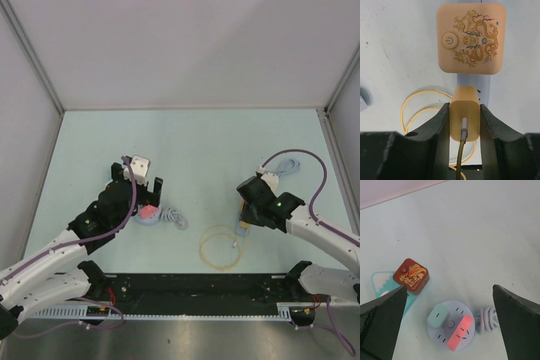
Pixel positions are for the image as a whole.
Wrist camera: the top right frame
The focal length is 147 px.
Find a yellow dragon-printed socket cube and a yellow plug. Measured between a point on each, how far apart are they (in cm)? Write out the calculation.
Yellow dragon-printed socket cube: at (471, 38), depth ≈ 11.9 cm
Yellow plug: at (464, 116), depth ≈ 12.9 cm
Difference in the image plane ≈ 6.5 cm
Depth difference = 12.9 − 11.9 = 1.0 cm
Total distance = √(difference in the image plane² + depth difference²) = √(6.5² + 1.0²) = 6.6 cm
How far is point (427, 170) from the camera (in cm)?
6.9
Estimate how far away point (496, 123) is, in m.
0.094
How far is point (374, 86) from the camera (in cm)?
25.1
